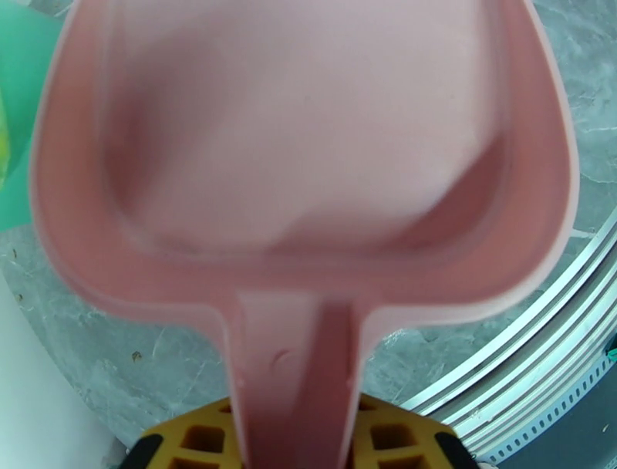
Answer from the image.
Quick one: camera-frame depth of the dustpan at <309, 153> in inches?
The z-distance from the camera to the dustpan at <309, 153> is 3.3 inches.
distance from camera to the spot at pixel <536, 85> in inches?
The range from the camera to the spot at pixel <536, 85> is 2.4 inches.
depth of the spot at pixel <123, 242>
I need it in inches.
Along the camera's viewing axis, the spot at pixel <123, 242> is 3.3 inches out.
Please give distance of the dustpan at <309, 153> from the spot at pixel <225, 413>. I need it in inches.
distance from the dustpan at <309, 153> to the spot at pixel <225, 413> is roughly 2.8 inches
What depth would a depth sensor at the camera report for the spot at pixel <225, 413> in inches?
Measured from the camera, the spot at pixel <225, 413> is 2.9 inches away.
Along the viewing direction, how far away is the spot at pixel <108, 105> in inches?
Measured from the camera, the spot at pixel <108, 105> is 3.1 inches away.
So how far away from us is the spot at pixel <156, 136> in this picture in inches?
Measured from the camera, the spot at pixel <156, 136> is 3.2 inches away.
